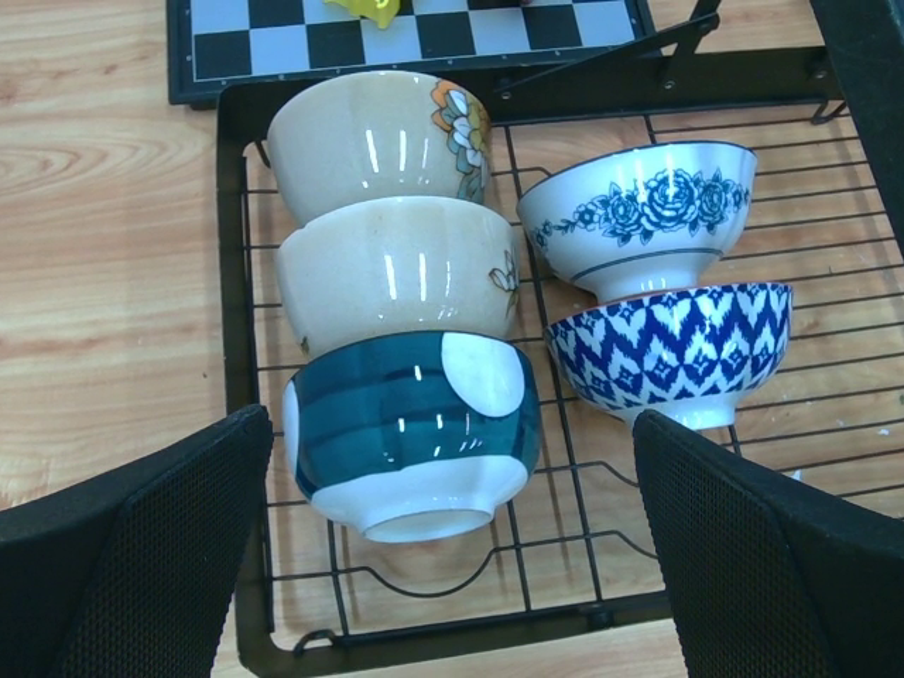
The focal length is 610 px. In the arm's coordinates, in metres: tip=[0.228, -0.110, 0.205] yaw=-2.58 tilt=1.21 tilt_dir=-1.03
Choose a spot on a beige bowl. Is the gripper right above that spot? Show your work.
Beige bowl: pixel (397, 264)
Going straight down, the gripper lands at: (438, 466)
Offset right in the picture ≈ -0.018 m
Offset up in the picture ≈ 0.079 m
Picture right, in the arm's axes = (cos(yaw), sin(yaw)) = (cos(-2.58), sin(-2.58)) = (-0.846, -0.533)
Picture up, in the arm's axes = (-sin(yaw), cos(yaw)) = (0.533, -0.846)
Move = offset right · picture right + offset up · picture up = -0.018 · (-0.846, -0.533) + 0.079 · (0.533, -0.846) = (0.057, -0.057) m
Goal = tip + move = (0.228, -0.110) + (0.057, -0.057) = (0.285, -0.167) m
Distance to move = √(0.057² + (-0.057)²) = 0.081 m
Lined up (within 0.02 m)? 0.081 ≥ 0.02, so no
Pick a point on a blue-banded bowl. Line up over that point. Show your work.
Blue-banded bowl: pixel (413, 403)
Going straight down, the gripper lands at: (438, 466)
Offset right in the picture ≈ -0.009 m
Offset up in the picture ≈ 0.023 m
Picture right, in the arm's axes = (cos(yaw), sin(yaw)) = (cos(-2.58), sin(-2.58)) = (-0.846, -0.533)
Picture up, in the arm's axes = (-sin(yaw), cos(yaw)) = (0.533, -0.846)
Move = offset right · picture right + offset up · picture up = -0.009 · (-0.846, -0.533) + 0.023 · (0.533, -0.846) = (0.020, -0.015) m
Goal = tip + move = (0.228, -0.110) + (0.020, -0.015) = (0.248, -0.125) m
Distance to move = √(0.020² + (-0.015)²) = 0.025 m
Lined up before moving (within 0.02 m)? 0.025 ≥ 0.02, so no
